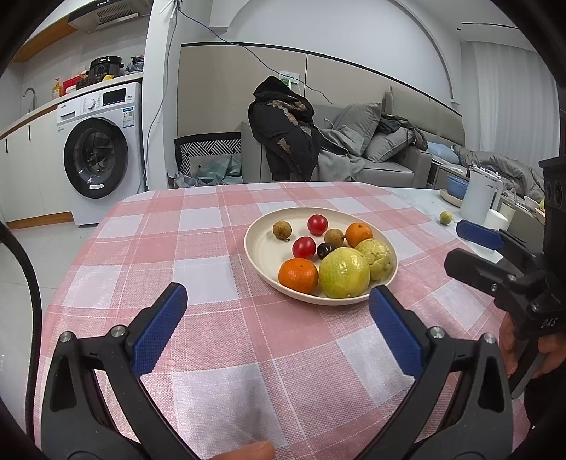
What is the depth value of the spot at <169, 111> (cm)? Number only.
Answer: 113.9
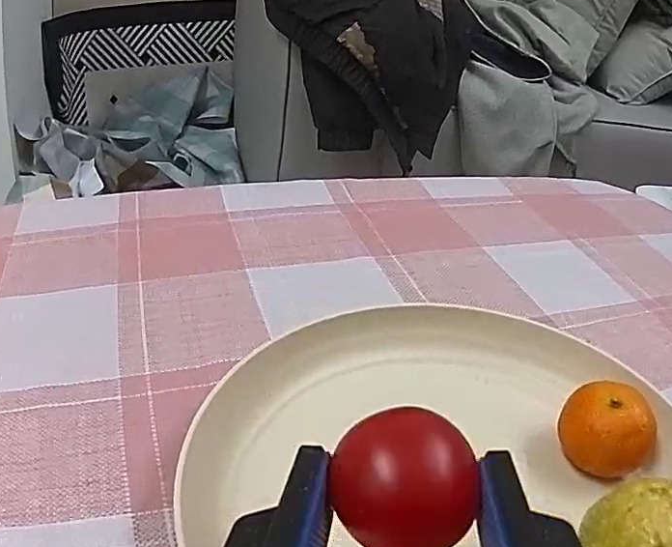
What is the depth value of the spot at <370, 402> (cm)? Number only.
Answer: 23.8
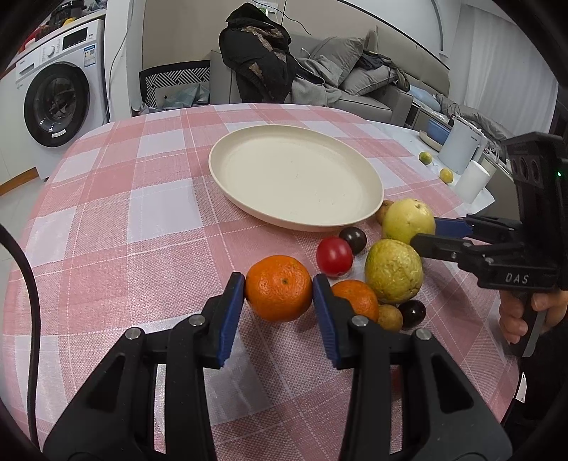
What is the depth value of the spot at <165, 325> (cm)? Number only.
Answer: 12.0
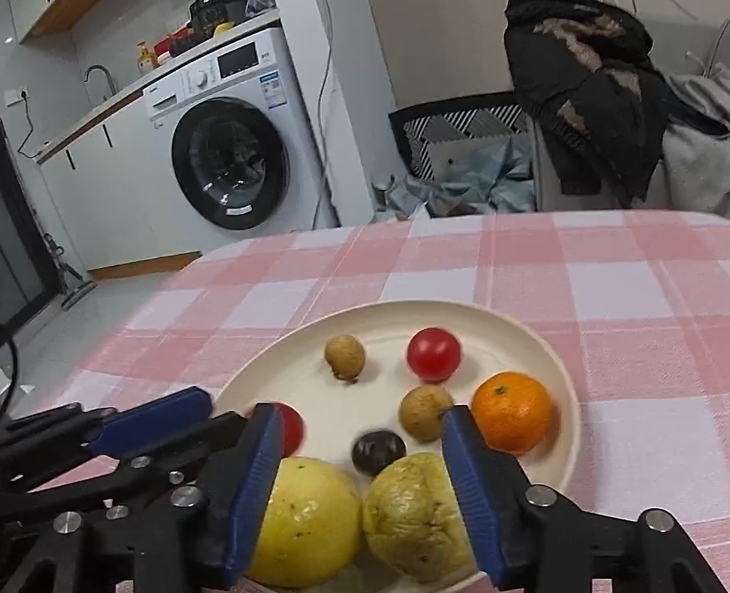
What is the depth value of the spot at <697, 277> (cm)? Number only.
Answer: 25.1
